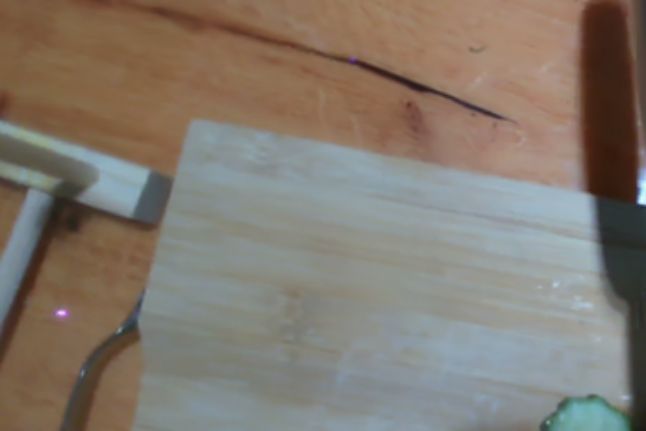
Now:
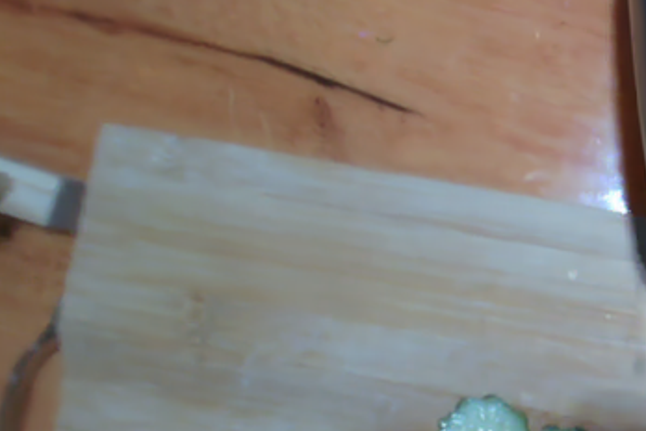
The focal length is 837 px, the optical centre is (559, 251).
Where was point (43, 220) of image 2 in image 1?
[129, 212]
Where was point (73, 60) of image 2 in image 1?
[154, 55]
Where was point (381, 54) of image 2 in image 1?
[473, 62]
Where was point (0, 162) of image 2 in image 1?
[86, 153]
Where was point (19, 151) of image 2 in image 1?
[92, 144]
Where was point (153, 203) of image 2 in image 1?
[247, 199]
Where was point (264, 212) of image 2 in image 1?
[363, 211]
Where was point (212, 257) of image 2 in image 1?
[308, 254]
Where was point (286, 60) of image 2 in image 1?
[377, 64]
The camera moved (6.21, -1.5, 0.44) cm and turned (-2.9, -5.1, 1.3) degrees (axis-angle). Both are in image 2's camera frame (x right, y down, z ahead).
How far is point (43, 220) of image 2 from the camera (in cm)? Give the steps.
Match in image 1: (129, 212)
Lens distortion: small
Corrected for the turn = (129, 212) rotated by (2.9, 5.1, -1.3) degrees = (217, 180)
Disparity in x = 217 - 43 = 174 px
Pixels from centre = 217 - 559 = -342 px
Depth = (focal length × move right - pixels from centre × move ahead) / disparity = (837 × 6.21 - (-342) × 0.44) / 174 = (5197.77 - (-150.48)) / 174 = 5348.25 / 174 = 30.7 cm
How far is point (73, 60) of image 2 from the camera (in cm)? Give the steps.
Match in image 1: (154, 55)
Lens distortion: small
Corrected for the turn = (154, 55) rotated by (2.9, 5.1, -1.3) degrees = (233, 26)
Disparity in x = 233 - 73 = 160 px
Pixels from centre = 233 - 559 = -326 px
Depth = (focal length × move right - pixels from centre × move ahead) / disparity = (837 × 6.21 - (-326) × 0.44) / 160 = (5197.77 - (-143.44)) / 160 = 5341.21 / 160 = 33.4 cm
